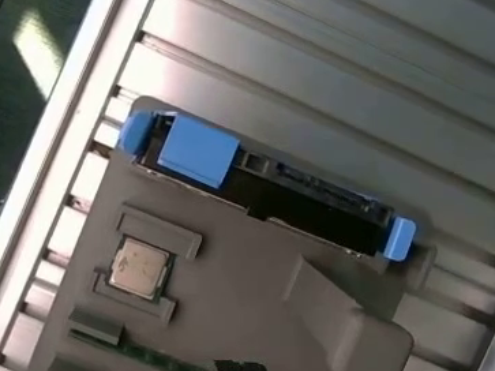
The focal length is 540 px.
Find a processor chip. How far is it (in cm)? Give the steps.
Position in the image: (141, 263)
Opposite edges: (113, 259), (163, 277)
Span in the image = √((163 − 113)² + (277 − 259)²) = 53 px
Physical span ≈ 3.4 cm
Depth = focal length × physical span / span in the image = 540 × 3.4 / 53 = 34.6 cm
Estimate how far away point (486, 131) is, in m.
0.371
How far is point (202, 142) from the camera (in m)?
0.204
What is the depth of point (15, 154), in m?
1.187
